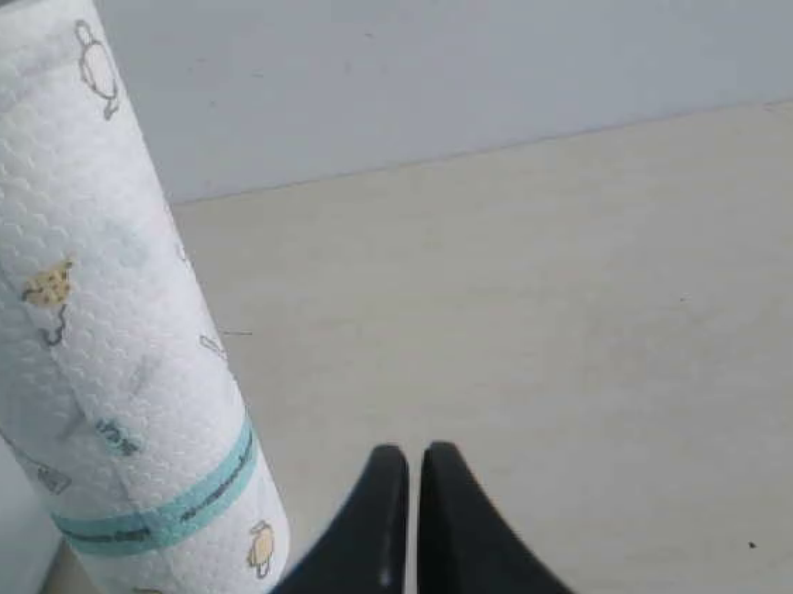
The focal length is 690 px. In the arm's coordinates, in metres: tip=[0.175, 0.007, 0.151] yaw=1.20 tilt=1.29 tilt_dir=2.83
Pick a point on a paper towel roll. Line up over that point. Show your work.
Paper towel roll: at (100, 376)
Where the gripper would land: below the picture
Error right in the picture ≈ -0.109 m
Error up in the picture ≈ 0.090 m
Picture right, in the arm's axes = (cos(yaw), sin(yaw)) = (cos(1.20), sin(1.20)) = (0.362, 0.932)
Picture up, in the arm's axes = (-sin(yaw), cos(yaw)) = (-0.932, 0.362)
Move = error right × picture right + error up × picture up = -0.109 × (0.362, 0.932) + 0.090 × (-0.932, 0.362) = (-0.123, -0.069) m
Goal = tip + move = (0.175, 0.007) + (-0.123, -0.069) = (0.052, -0.062) m
Length of the move = √((-0.123)² + (-0.069)²) = 0.141 m
Lined up before moving (within 0.02 m)? 0.141 ≥ 0.02, so no
